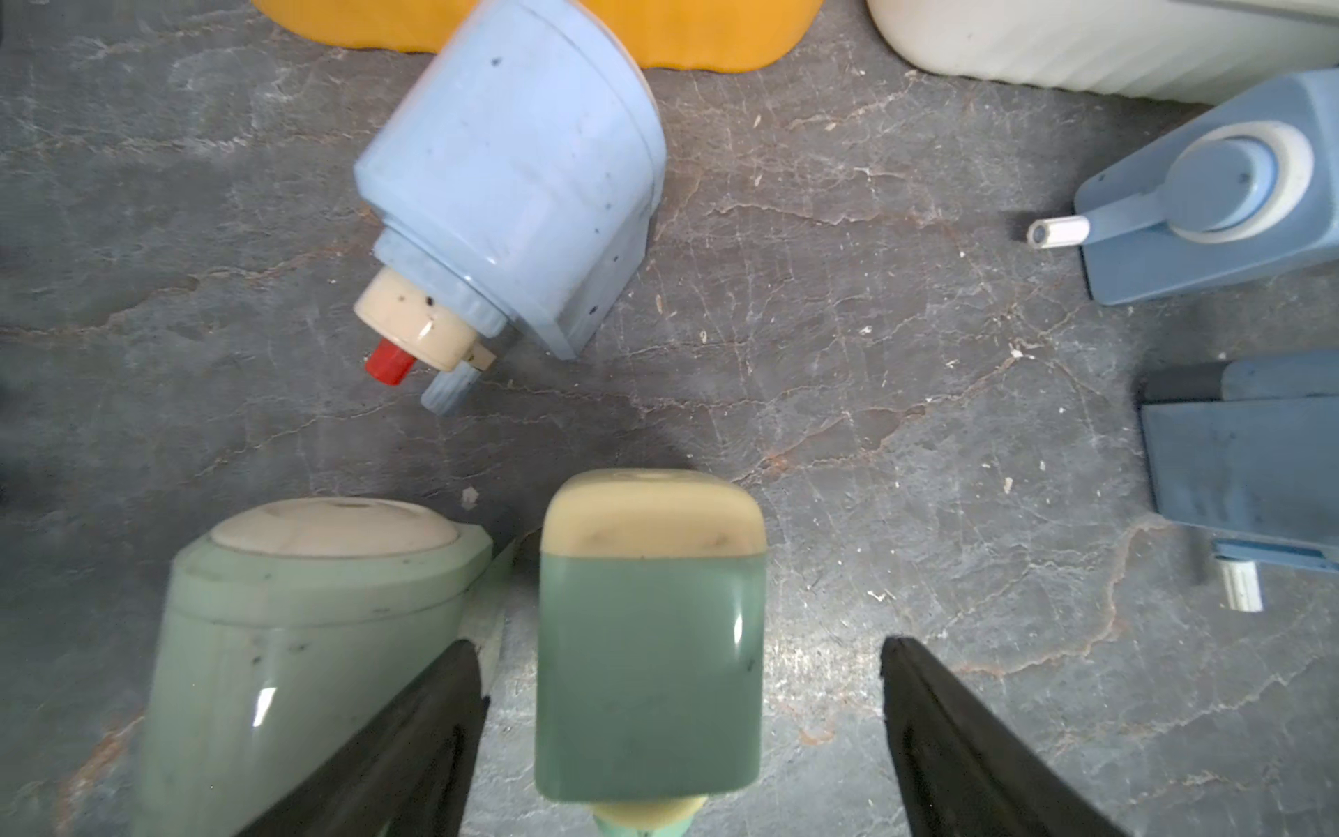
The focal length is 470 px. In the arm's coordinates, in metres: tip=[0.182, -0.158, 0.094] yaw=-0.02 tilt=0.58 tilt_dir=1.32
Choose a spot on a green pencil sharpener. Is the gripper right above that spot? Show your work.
Green pencil sharpener: pixel (648, 653)
Spot straight below the gripper: (670, 655)
Offset right in the image ≈ -0.005 m
Offset up in the image ≈ 0.001 m
Image right, in the arm's axes = (cos(yaw), sin(yaw)) = (cos(-0.02), sin(-0.02)) = (1.000, -0.020)
Image up, in the arm's axes = (-sin(yaw), cos(yaw)) = (0.020, 1.000)
Move = offset right × image right + offset up × image up = -0.005 × (1.000, -0.020) + 0.001 × (0.020, 1.000) = (-0.005, 0.001) m
Target = tip + move = (0.182, -0.158) + (-0.005, 0.001) = (0.177, -0.157) m
Distance to move = √((-0.005)² + 0.001²) = 0.005 m
Lined up (within 0.02 m)? 0.005 < 0.02, so yes
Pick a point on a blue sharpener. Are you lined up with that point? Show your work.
Blue sharpener: pixel (514, 180)
Spot straight below the gripper: (670, 655)
Offset right in the image ≈ -0.034 m
Offset up in the image ≈ 0.094 m
Image right, in the arm's axes = (cos(yaw), sin(yaw)) = (cos(-0.02), sin(-0.02)) = (1.000, -0.020)
Image up, in the arm's axes = (-sin(yaw), cos(yaw)) = (0.020, 1.000)
Move = offset right × image right + offset up × image up = -0.034 × (1.000, -0.020) + 0.094 × (0.020, 1.000) = (-0.032, 0.095) m
Target = tip + move = (0.182, -0.158) + (-0.032, 0.095) = (0.150, -0.063) m
Distance to move = √((-0.032)² + 0.095²) = 0.100 m
Lined up (within 0.02 m)? 0.100 ≥ 0.02, so no
